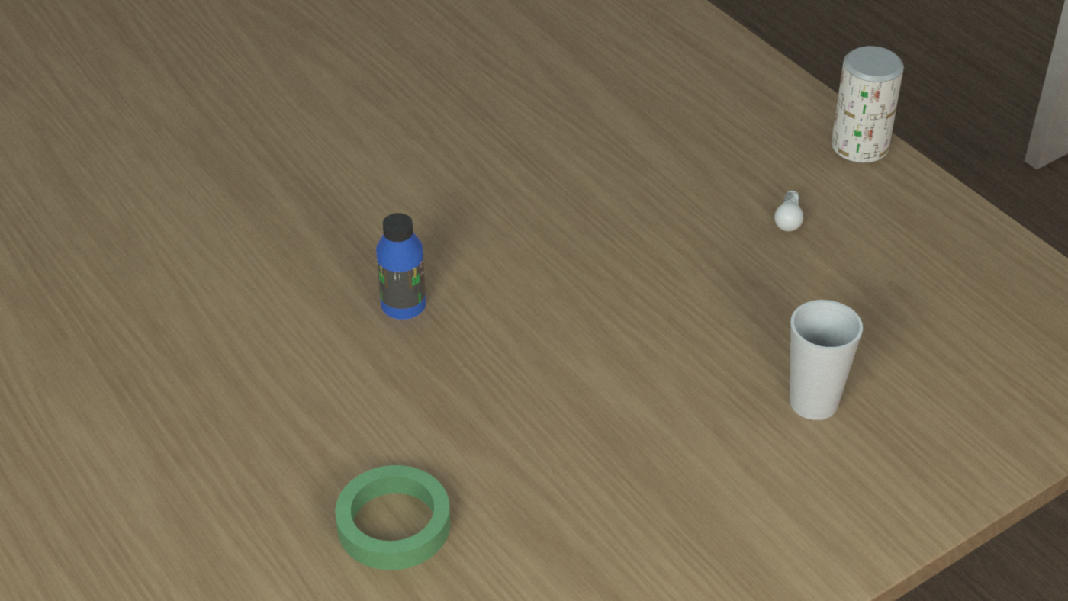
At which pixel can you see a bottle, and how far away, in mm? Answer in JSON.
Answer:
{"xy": [400, 268], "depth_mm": 1715}

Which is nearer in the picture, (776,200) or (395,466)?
(395,466)

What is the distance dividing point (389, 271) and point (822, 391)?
448 millimetres

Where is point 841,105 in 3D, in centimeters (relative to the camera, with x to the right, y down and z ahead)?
(34.7, -22.0, 191.8)

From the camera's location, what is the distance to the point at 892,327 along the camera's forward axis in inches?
69.07

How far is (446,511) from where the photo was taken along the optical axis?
1545 millimetres

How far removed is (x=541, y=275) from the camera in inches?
71.36

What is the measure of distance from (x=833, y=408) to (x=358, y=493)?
0.47 meters

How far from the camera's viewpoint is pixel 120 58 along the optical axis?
2104mm

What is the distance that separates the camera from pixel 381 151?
1.97 m

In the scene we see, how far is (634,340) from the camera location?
1.74 metres

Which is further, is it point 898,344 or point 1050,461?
point 898,344

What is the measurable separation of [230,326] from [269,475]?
21.2 centimetres

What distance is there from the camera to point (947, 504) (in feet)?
5.19

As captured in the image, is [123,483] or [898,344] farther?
[898,344]

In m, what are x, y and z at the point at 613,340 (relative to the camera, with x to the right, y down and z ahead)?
(0.082, 0.041, 1.741)

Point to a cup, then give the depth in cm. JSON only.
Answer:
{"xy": [821, 356], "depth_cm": 158.8}

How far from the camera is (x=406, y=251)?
1708 mm

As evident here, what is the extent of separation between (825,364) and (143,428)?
0.66 meters
